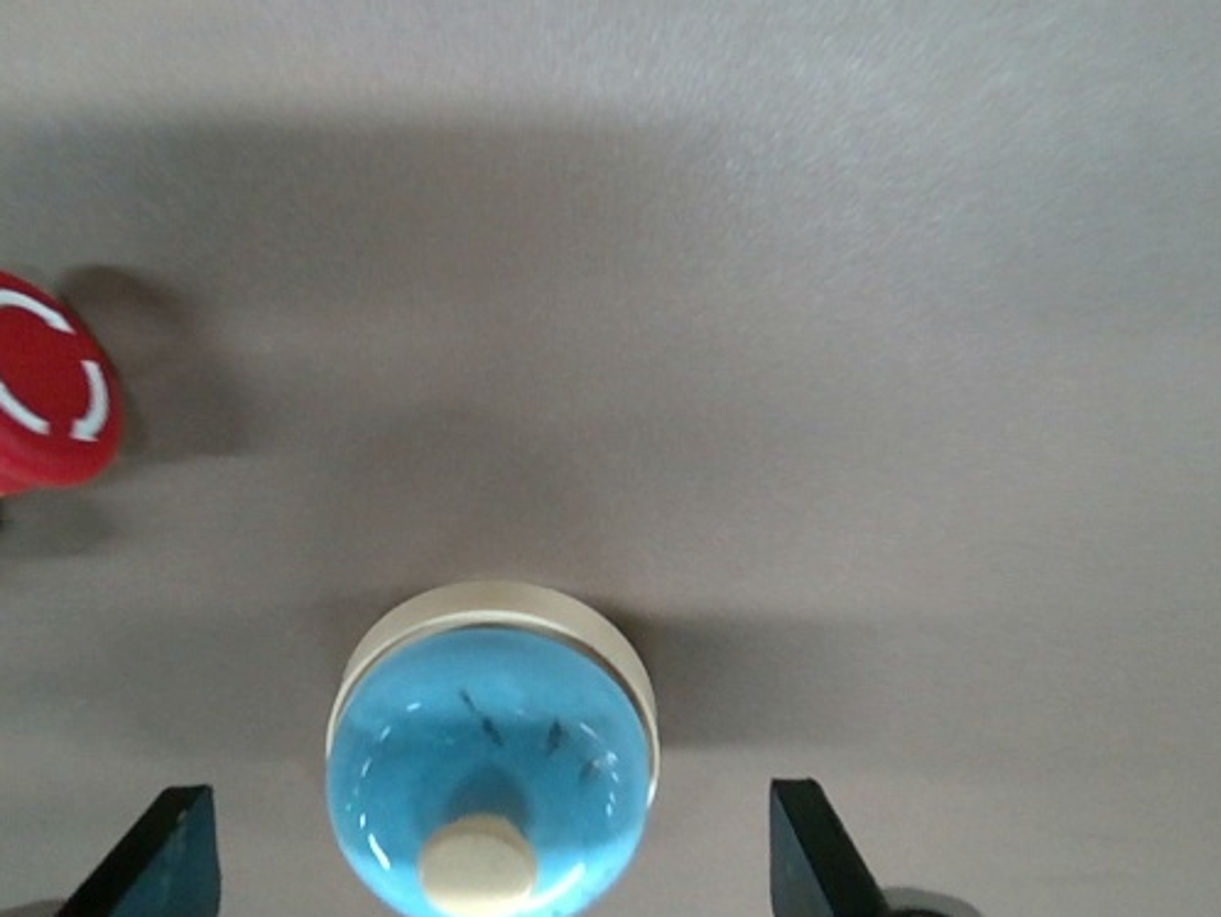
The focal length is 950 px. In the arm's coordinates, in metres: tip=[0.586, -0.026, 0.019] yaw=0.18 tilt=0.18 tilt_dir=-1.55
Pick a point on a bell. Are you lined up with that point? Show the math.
Bell: pixel (494, 766)
Where the gripper would land: (492, 800)
Error right in the image ~ 0.001 m
Error up in the image ~ 0.011 m
Image right, in the arm's axes = (cos(yaw), sin(yaw)) = (cos(0.18), sin(0.18)) = (0.984, 0.179)
Image up, in the arm's axes = (-sin(yaw), cos(yaw)) = (-0.179, 0.984)
Move = error right * image right + error up * image up = 0.001 * (0.984, 0.179) + 0.011 * (-0.179, 0.984) = (-0.001, 0.011) m
Goal = tip + move = (0.586, -0.026) + (-0.001, 0.011) = (0.585, -0.015) m
Distance to move = sqrt((-0.001)**2 + 0.011**2) = 0.011 m
Lined up (within 0.02 m)? 0.011 < 0.02, so yes
